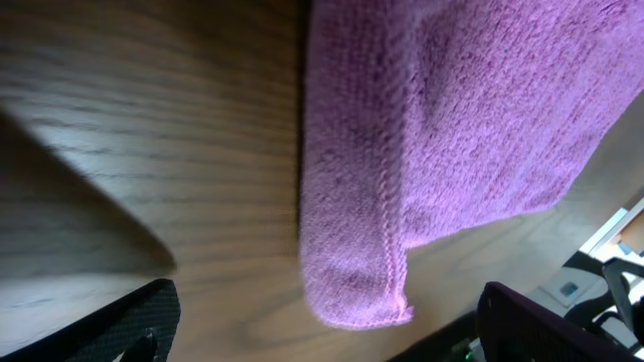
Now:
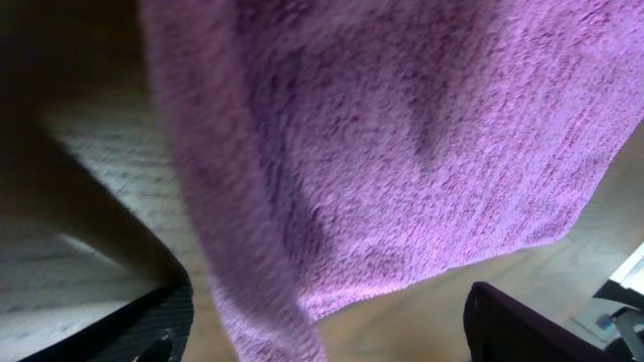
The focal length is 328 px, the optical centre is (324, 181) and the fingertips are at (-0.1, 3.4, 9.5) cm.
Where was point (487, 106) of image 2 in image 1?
[517, 84]
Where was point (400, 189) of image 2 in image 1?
[439, 155]
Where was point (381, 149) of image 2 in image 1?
[434, 119]
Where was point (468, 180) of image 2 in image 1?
[491, 149]
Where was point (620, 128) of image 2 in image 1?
[615, 107]
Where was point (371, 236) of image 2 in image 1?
[412, 195]
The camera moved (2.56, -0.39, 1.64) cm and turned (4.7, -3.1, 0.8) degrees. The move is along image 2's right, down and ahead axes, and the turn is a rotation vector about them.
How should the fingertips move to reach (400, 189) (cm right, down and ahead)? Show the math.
Match in image 1: (439, 155)
Lens distortion: small
With the camera's turn undone = (439, 155) rotated by (-4.7, 3.1, -0.8) degrees = (459, 180)
Disparity in x = 459 - 400 = 59 px
Pixels from centre = 459 - 324 = 135 px
Depth = (focal length * move right - pixels from centre * move ahead) / disparity = (328 * 2.56 - 135 * 1.64) / 59 = (839.68 - 221.4) / 59 = 618.28 / 59 = 10.5 cm
Right of the camera = (x - centre x) * depth / focal length = (400 - 324) * 10.5 / 328 = 2.4 cm
Down from the camera = (y - centre y) * depth / focal length = (189 - 181) * 10.5 / 328 = 0.3 cm
Offset = (right, down, depth) - fingertips = (2.4, 0.3, 10.5) - (-0.1, 3.4, 9.5) = (2.5, -3.1, 1.0) cm
Would closing now pinch that exact spot? no
